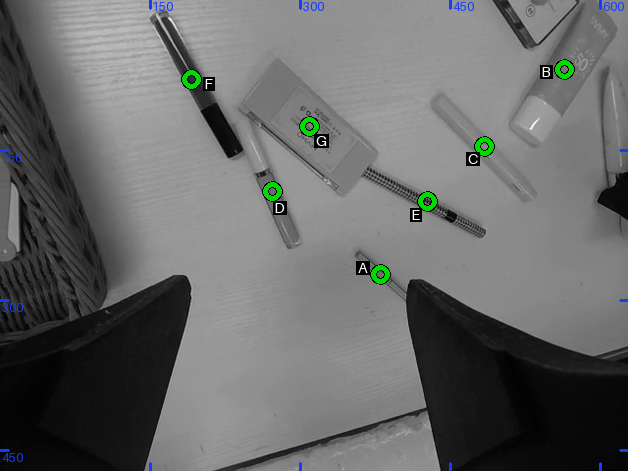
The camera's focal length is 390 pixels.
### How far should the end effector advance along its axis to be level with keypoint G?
Estimated 164 mm.

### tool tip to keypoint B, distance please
It's 305 mm.

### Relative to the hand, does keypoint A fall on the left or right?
Going by the photo, right.

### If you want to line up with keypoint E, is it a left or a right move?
Pretty sure it's right.

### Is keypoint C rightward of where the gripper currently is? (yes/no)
yes

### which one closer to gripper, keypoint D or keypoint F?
Keypoint D is the nearer one.

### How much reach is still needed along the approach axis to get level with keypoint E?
149 mm from the fingertips.

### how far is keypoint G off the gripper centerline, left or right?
I'd say 4 mm right.

